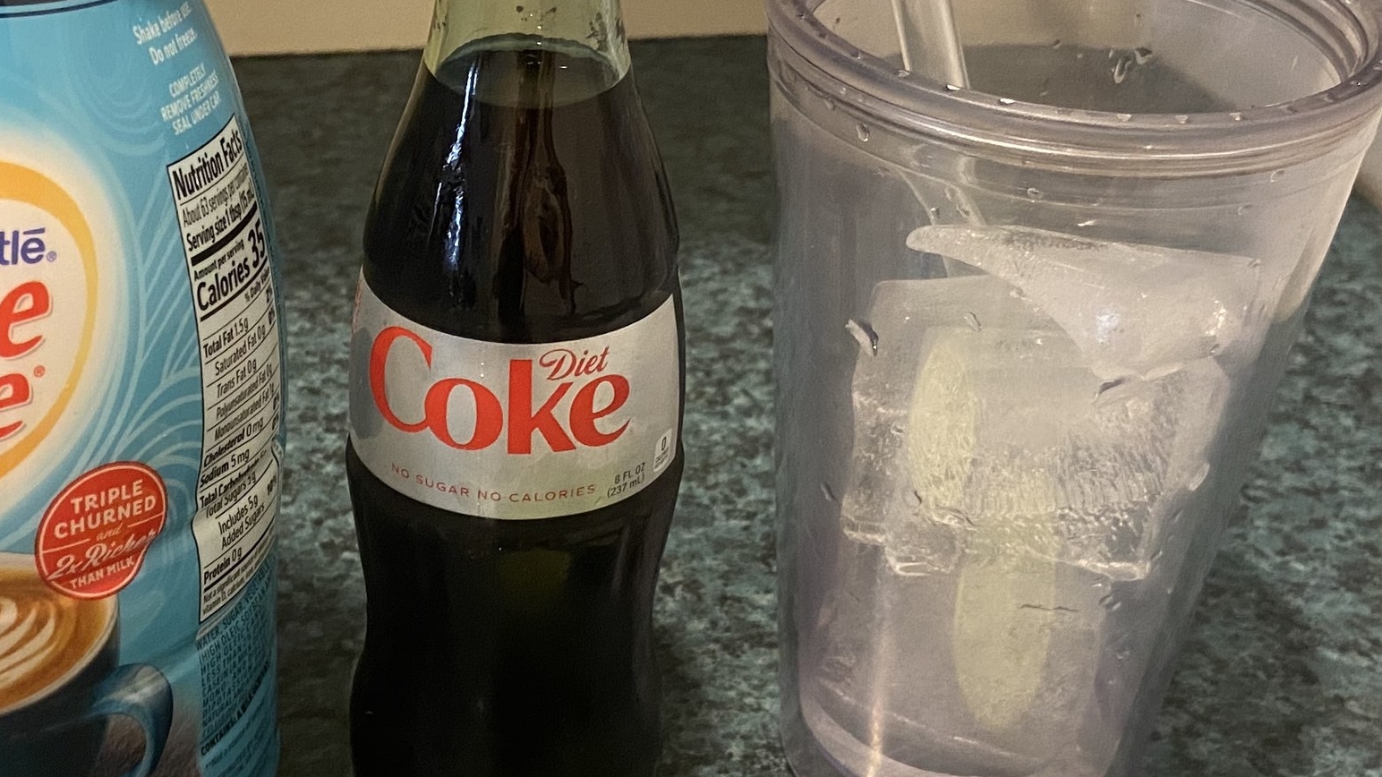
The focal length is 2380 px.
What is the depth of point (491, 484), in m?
0.385
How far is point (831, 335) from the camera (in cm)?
42.6
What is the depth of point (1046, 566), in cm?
41.7
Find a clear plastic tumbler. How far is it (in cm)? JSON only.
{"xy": [1035, 341], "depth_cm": 39.8}
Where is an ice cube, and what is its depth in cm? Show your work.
Pixel: (1115, 293)
Endpoints: (906, 239), (1260, 330)
Size in the image = sqrt((1260 - 906)^2 + (330 - 239)^2) = 366 px
Actual size ≈ 6.0 cm
Depth = focal length * actual size / size in the image = 2380 * 6.0 / 366 = 39.0 cm
